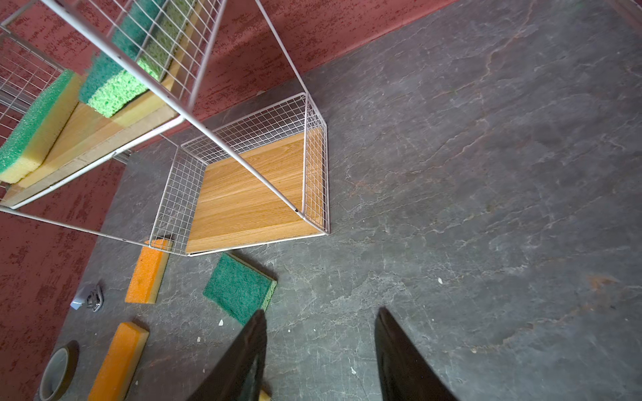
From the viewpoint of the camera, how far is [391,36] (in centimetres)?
43.9

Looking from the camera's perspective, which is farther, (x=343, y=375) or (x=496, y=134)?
(x=496, y=134)

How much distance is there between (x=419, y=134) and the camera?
33.8 centimetres

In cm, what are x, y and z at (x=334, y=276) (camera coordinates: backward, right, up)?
(-31.1, 2.4, -10.5)

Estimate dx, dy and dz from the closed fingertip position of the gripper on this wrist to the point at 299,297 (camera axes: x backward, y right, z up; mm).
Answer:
(-227, -24, -86)

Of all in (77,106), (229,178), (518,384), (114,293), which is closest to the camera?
(518,384)

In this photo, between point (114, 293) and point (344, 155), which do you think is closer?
point (344, 155)

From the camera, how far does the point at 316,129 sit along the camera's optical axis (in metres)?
0.399

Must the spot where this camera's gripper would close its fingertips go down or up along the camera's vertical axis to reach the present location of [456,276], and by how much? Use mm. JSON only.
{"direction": "down", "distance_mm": 36}

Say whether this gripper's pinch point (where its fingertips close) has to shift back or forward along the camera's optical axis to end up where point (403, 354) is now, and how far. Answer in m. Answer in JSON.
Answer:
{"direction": "back", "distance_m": 0.026}

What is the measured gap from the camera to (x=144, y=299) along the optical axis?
1.406 feet

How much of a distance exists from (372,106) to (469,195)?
207mm

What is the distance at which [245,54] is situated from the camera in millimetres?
502

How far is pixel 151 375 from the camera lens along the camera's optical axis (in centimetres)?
37.9

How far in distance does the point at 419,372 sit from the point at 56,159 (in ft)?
1.029

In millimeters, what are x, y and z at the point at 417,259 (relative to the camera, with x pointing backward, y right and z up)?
(-276, 123, -74)

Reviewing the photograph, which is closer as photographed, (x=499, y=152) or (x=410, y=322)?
(x=410, y=322)

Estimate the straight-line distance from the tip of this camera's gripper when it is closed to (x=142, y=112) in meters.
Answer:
0.162

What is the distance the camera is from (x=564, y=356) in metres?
0.199

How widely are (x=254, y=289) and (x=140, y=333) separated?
0.259 m

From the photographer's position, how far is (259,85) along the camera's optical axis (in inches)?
22.39

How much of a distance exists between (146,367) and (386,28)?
742mm

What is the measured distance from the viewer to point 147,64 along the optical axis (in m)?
0.139

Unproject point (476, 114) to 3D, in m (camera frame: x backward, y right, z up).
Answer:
(-0.312, 0.221, 0.104)

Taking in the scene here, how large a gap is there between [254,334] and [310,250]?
265 millimetres

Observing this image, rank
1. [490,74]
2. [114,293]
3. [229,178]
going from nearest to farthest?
[490,74], [229,178], [114,293]

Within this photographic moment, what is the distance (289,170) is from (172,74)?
0.267 meters
